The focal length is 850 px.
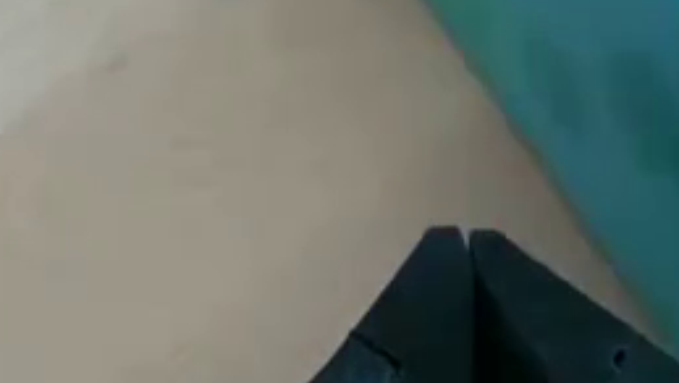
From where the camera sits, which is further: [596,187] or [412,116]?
[412,116]

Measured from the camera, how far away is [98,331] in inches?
5.35

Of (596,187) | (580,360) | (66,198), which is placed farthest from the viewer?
(66,198)

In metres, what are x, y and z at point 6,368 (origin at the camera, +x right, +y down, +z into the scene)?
(-0.050, 0.026, 0.134)

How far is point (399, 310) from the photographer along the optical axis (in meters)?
0.082

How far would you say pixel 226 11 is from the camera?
0.158 meters

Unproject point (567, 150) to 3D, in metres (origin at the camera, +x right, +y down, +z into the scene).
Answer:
(0.034, -0.006, 0.126)

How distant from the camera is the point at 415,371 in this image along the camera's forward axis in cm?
7.0

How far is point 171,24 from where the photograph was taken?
0.157 m

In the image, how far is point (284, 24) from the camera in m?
0.157

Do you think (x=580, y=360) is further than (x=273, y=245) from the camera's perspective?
No

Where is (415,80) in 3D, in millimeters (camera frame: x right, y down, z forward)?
(14, -20, 151)

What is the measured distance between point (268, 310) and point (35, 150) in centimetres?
5.0

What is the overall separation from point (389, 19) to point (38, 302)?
77mm

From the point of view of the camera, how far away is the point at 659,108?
9.4 centimetres

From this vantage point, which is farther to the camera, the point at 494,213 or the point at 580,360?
the point at 494,213

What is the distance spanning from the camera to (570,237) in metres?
0.139

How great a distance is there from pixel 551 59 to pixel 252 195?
56 millimetres

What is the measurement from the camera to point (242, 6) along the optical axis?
0.520 ft

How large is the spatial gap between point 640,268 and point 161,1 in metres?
0.098

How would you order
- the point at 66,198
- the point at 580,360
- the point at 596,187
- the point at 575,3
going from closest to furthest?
the point at 580,360 → the point at 575,3 → the point at 596,187 → the point at 66,198

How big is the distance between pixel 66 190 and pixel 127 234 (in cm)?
1.4
